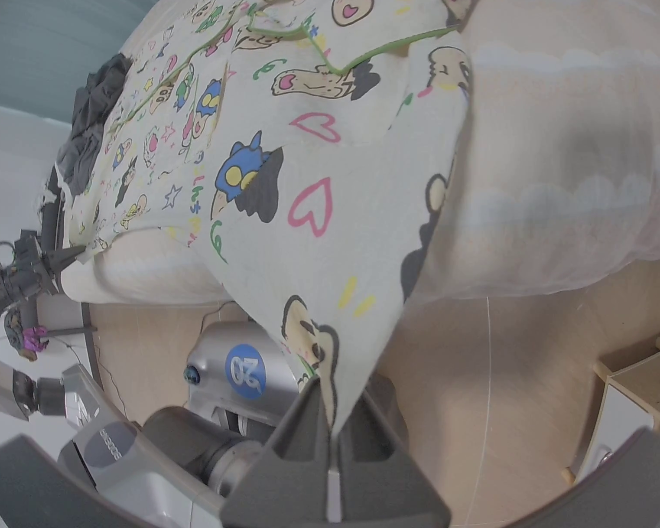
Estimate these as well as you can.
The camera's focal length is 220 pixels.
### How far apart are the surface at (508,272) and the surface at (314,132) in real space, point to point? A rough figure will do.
121 millimeters

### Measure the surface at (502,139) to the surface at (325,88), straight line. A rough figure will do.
86 millimeters

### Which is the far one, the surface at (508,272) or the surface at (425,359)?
the surface at (425,359)

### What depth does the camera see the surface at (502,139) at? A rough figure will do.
75 millimeters

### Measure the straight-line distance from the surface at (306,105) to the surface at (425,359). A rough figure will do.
525 millimeters

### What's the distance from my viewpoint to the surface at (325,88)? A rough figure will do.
93 millimeters

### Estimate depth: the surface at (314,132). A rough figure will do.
87 millimeters

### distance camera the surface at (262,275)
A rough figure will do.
96 millimeters

